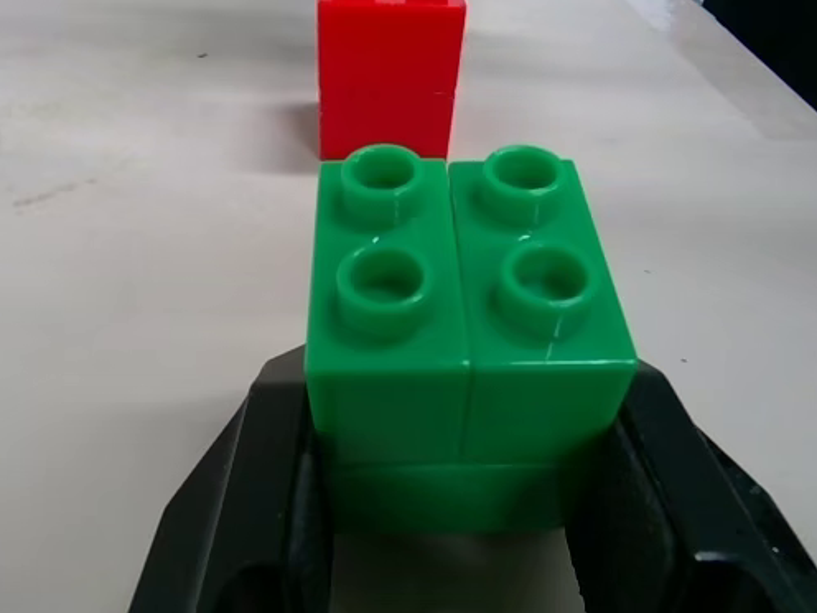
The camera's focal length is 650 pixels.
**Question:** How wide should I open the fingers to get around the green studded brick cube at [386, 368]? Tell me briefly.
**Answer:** About 1.5 cm across.

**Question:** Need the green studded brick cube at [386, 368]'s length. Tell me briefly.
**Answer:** Looks like 3.6 cm.

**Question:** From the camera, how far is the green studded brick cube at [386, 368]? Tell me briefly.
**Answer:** Close to 6.0 cm.

